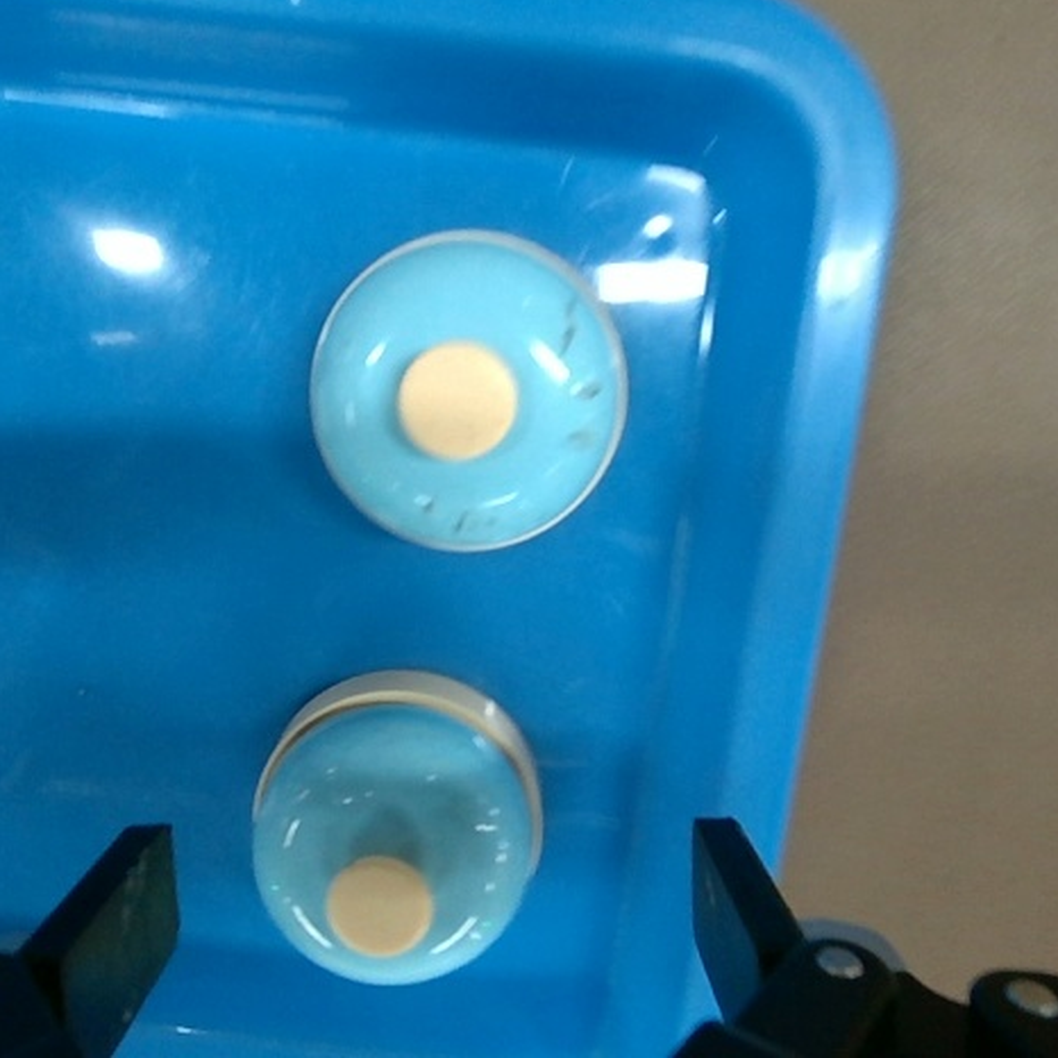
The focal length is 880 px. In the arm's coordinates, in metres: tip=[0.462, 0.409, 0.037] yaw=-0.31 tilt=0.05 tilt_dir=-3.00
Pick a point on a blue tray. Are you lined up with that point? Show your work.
Blue tray: pixel (69, 564)
Where the gripper would land: (435, 826)
Error right in the picture ≈ -0.085 m
Error up in the picture ≈ 0.044 m
Picture right, in the arm's axes = (cos(yaw), sin(yaw)) = (cos(-0.31), sin(-0.31)) = (0.952, -0.305)
Picture up, in the arm's axes = (-sin(yaw), cos(yaw)) = (0.305, 0.952)
Move = error right × picture right + error up × picture up = -0.085 × (0.952, -0.305) + 0.044 × (0.305, 0.952) = (-0.068, 0.068) m
New position = tip + move = (0.462, 0.409) + (-0.068, 0.068) = (0.394, 0.477) m
Distance to move = √((-0.068)² + 0.068²) = 0.096 m
Lined up (within 0.02 m)? 0.096 ≥ 0.02, so no
